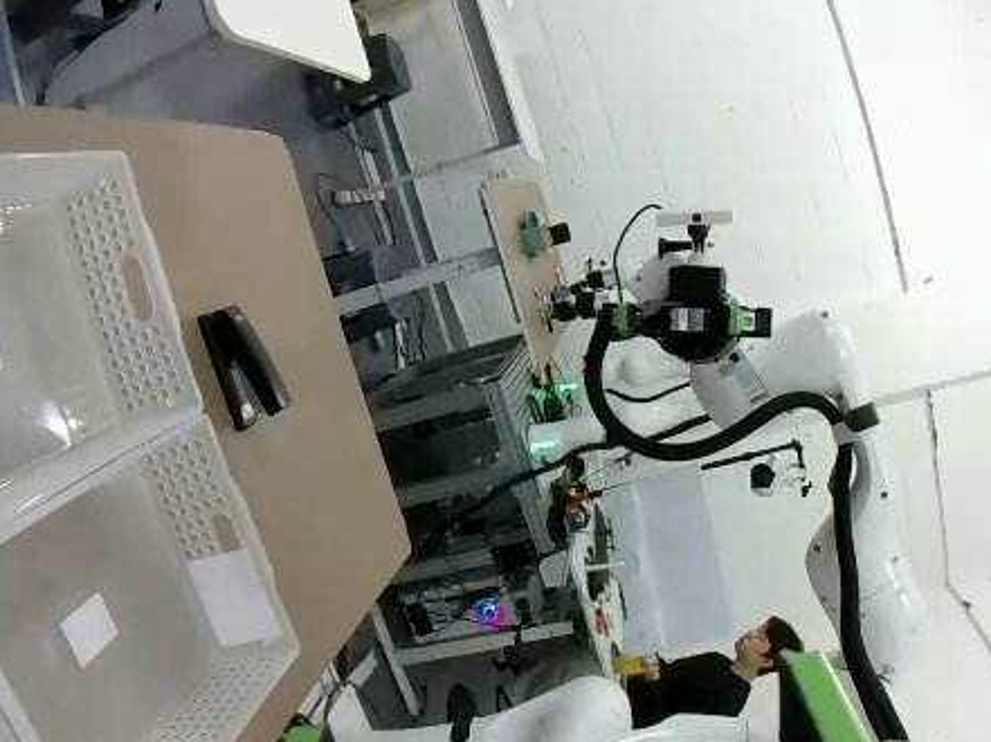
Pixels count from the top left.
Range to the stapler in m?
Estimated at 0.736 meters.
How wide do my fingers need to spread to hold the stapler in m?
0.056 meters
